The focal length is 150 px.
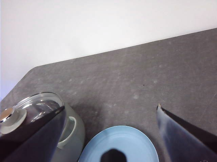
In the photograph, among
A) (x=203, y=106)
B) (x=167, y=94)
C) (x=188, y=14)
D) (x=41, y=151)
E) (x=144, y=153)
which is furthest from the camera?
(x=188, y=14)

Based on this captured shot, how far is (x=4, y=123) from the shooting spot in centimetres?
35.3

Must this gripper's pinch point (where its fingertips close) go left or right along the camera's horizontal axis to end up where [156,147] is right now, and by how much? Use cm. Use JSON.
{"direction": "right", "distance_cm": 10.9}

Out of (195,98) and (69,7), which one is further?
(69,7)

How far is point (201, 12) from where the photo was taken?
601 mm

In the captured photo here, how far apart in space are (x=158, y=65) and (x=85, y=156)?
406mm

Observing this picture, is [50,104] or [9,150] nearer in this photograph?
[9,150]

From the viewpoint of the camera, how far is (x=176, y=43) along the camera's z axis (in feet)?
2.123

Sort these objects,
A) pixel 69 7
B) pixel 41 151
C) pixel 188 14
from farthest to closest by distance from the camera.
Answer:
pixel 69 7, pixel 188 14, pixel 41 151

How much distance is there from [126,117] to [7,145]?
0.420 meters

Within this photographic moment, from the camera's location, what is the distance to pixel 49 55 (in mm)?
962

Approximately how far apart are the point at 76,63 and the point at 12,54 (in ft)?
1.604

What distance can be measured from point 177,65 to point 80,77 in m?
0.429

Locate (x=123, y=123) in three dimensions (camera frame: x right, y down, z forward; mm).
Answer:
(36, 128, 456)

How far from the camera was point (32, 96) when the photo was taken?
476mm

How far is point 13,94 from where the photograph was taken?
871mm

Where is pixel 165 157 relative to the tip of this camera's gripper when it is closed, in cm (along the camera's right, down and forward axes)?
(12.3, 14.8, 21.4)

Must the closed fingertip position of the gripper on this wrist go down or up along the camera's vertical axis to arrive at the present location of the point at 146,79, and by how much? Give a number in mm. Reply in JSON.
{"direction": "up", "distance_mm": 28}

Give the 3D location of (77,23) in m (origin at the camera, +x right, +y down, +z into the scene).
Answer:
(-0.168, -0.284, 0.763)

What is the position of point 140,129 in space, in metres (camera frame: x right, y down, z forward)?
(0.080, 0.136, 0.421)

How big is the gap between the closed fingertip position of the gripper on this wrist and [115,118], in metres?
0.359

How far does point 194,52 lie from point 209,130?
0.313 meters

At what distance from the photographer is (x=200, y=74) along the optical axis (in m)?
0.480

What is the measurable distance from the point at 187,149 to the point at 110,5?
2.250 feet

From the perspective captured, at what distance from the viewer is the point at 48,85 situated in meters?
0.798

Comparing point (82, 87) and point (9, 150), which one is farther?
point (82, 87)

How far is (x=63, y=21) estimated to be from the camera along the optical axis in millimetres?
773
